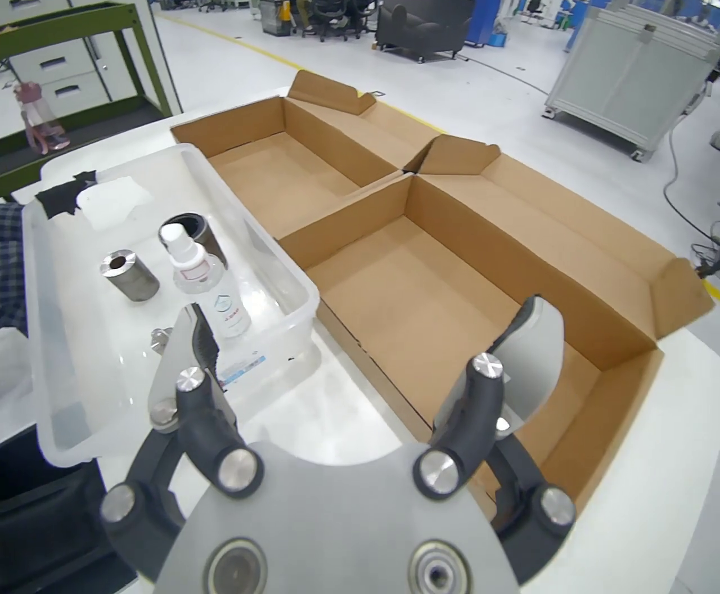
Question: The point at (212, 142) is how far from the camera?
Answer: Estimated at 47.0 centimetres.

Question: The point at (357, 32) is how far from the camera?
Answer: Estimated at 371.1 centimetres.

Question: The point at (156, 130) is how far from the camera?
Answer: Estimated at 54.6 centimetres.

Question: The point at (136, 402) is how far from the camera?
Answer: Estimated at 25.4 centimetres.

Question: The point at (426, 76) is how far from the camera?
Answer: Estimated at 281.6 centimetres.

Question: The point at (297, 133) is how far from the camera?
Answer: Estimated at 51.1 centimetres.

